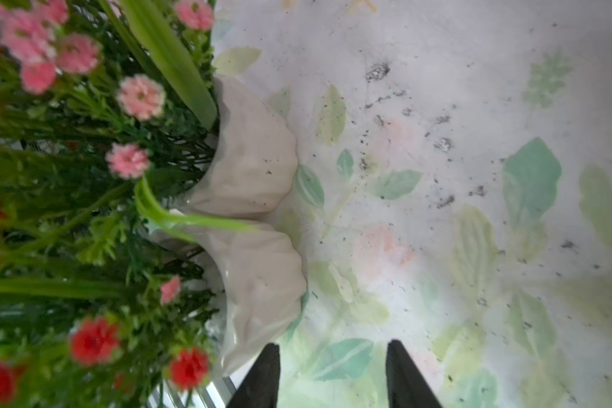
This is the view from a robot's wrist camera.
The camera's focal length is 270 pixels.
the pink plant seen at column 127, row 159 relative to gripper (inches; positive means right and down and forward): [-2.3, -2.5, +0.4]
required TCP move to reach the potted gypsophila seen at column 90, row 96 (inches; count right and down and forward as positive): [-3.3, -3.0, +1.4]
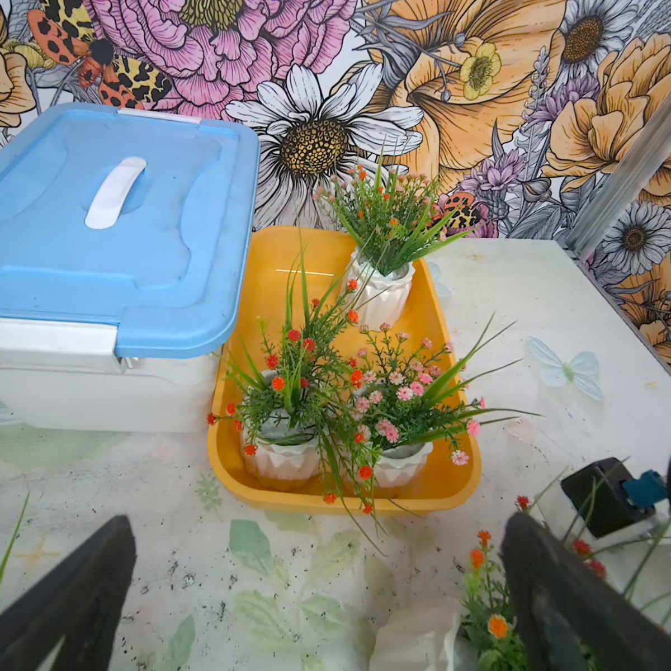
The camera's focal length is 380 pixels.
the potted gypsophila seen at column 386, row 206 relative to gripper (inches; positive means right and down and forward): [+2.9, -0.1, +15.9]
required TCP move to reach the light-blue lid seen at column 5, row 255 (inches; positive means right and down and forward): [-9.2, -0.2, +8.1]
